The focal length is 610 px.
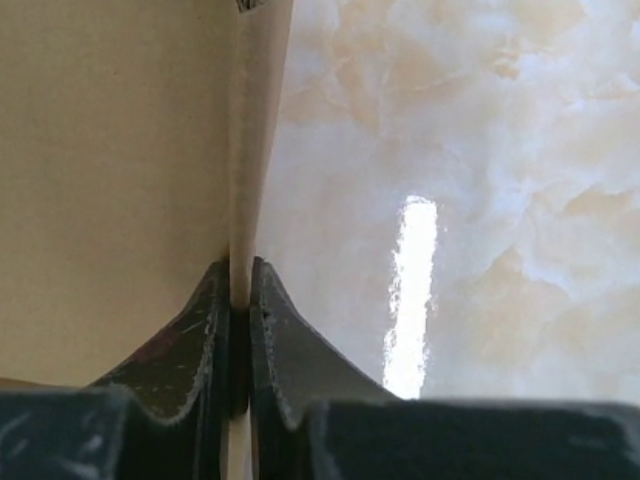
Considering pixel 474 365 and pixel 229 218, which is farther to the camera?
pixel 474 365

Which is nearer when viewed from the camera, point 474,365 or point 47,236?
point 47,236

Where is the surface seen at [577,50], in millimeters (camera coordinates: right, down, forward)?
(77, -57, 186)

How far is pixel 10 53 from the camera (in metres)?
0.151

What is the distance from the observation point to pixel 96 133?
156 millimetres

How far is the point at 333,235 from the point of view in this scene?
0.182m

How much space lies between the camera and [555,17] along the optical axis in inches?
7.26

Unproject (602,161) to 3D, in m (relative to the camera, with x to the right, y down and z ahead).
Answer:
(0.084, -0.024, 0.189)

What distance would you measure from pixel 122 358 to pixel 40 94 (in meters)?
0.078

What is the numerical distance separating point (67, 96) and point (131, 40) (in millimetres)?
23

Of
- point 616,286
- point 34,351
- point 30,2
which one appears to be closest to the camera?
point 30,2

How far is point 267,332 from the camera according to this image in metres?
0.100

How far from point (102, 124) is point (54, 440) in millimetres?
138

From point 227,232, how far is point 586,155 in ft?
0.362

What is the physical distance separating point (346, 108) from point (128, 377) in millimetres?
120

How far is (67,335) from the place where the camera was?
0.170 meters

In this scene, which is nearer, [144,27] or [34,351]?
[144,27]

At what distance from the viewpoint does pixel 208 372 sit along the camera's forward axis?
0.084 meters

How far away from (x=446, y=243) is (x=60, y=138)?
0.377 feet

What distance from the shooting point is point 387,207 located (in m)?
0.183

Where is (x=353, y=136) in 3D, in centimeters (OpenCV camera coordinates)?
(1.0, -3.1, 18.1)

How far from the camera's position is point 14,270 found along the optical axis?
0.164m

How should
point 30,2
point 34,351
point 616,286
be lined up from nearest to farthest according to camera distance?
point 30,2 → point 34,351 → point 616,286
